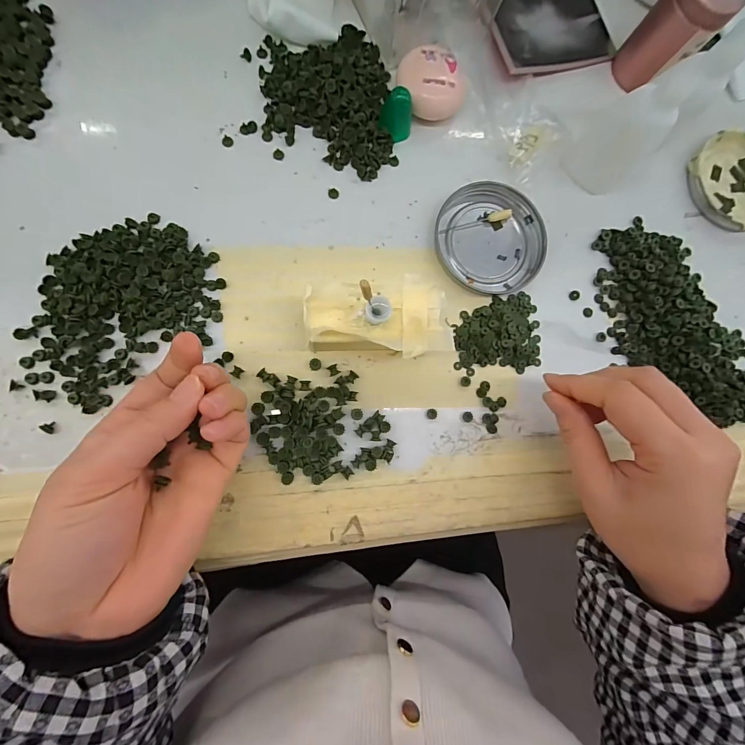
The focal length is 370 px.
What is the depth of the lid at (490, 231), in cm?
26.3
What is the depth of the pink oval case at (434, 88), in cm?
25.8
